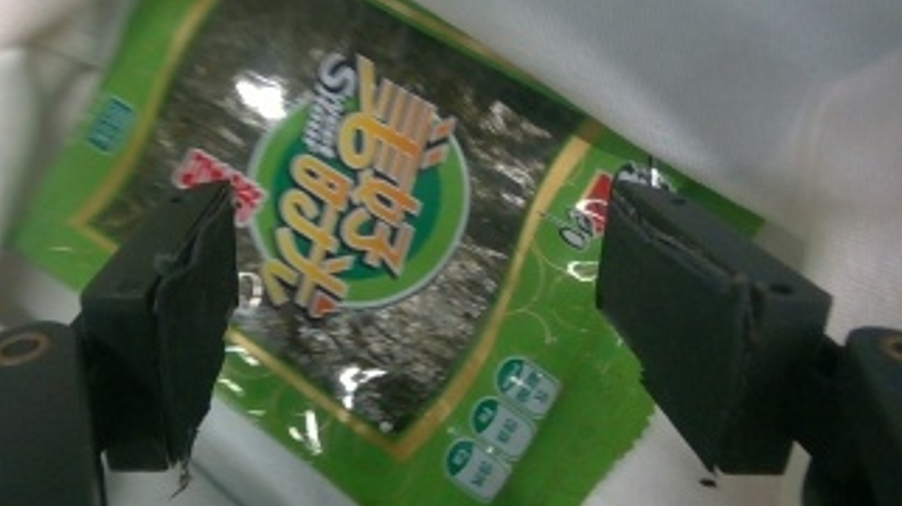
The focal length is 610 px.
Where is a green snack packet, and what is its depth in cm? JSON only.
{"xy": [431, 366], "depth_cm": 13.0}
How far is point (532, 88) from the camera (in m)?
0.132
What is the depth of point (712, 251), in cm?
7.4
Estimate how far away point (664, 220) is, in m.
0.084
